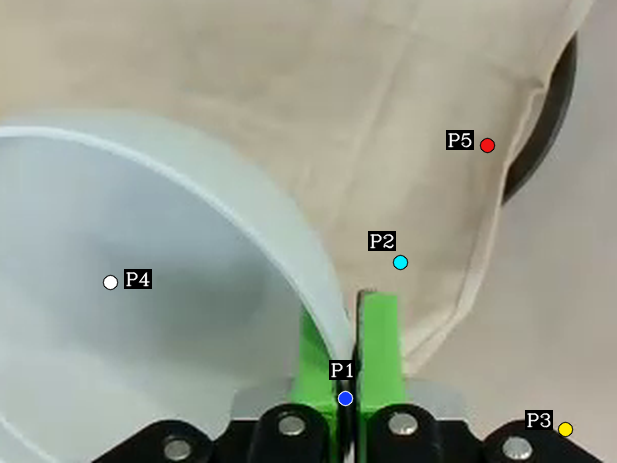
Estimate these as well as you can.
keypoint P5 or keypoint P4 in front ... Keypoint P4
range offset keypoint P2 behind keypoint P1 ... 29.6cm
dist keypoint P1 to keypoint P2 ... 30.0cm
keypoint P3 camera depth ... 46.5cm
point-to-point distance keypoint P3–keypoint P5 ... 20.7cm
